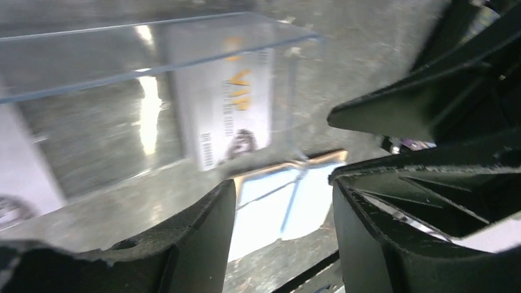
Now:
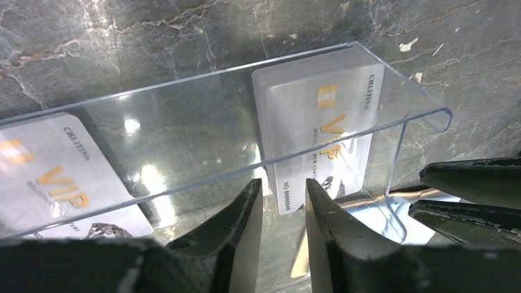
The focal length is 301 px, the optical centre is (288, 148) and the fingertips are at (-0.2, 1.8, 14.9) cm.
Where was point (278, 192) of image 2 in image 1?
[196, 144]
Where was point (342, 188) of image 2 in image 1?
[255, 141]
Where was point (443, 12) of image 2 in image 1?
out of view
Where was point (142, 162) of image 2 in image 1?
[51, 122]
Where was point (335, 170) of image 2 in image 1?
[243, 123]
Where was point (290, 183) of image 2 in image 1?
[207, 135]
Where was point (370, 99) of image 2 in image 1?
[265, 55]
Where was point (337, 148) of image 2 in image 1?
[245, 100]
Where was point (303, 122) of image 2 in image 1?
[213, 74]
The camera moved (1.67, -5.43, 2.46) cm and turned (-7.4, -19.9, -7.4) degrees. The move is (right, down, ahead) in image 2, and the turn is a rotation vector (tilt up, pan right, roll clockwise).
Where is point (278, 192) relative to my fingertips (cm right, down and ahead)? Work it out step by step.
Match in image 1: (196, 144)
Lens distortion: small
With the camera's turn undone = (196, 144) rotated by (7.4, 19.9, 7.4) degrees = (306, 101)
Parallax in y = 101 - 192 = -91 px
Pixels from centre = 101 - 148 = -47 px
Depth = (focal length * move down - pixels from centre * move ahead) / parallax = (301 * (-5.43) - (-47) * 2.46) / (-91) = (-1634.43 - (-115.62)) / (-91) = -1518.81 / (-91) = 16.7 cm
Right of the camera = (x - centre x) * depth / focal length = (278 - 288) * 16.7 / 301 = -0.6 cm
Down from the camera = (y - centre y) * depth / focal length = (192 - 148) * 16.7 / 301 = 2.4 cm
Offset = (right, down, depth) - fingertips = (-0.6, 2.4, 16.7) - (-0.2, 1.8, 14.9) = (-0.4, 0.6, 1.8) cm
Is that point where the fingertips would close? maybe
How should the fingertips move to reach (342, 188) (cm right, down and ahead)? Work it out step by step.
Match in image 1: (255, 141)
Lens distortion: small
With the camera's turn undone = (255, 141) rotated by (7.4, 19.9, 7.4) degrees = (365, 103)
Parallax in y = 103 - 188 = -85 px
Pixels from centre = 103 - 148 = -45 px
Depth = (focal length * move down - pixels from centre * move ahead) / parallax = (301 * (-5.43) - (-45) * 2.46) / (-85) = (-1634.43 - (-110.7)) / (-85) = -1523.73 / (-85) = 17.9 cm
Right of the camera = (x - centre x) * depth / focal length = (342 - 288) * 17.9 / 301 = 3.2 cm
Down from the camera = (y - centre y) * depth / focal length = (188 - 148) * 17.9 / 301 = 2.4 cm
Offset = (right, down, depth) - fingertips = (3.2, 2.4, 17.9) - (-0.2, 1.8, 14.9) = (3.4, 0.6, 3.0) cm
Is that point where the fingertips would close? no
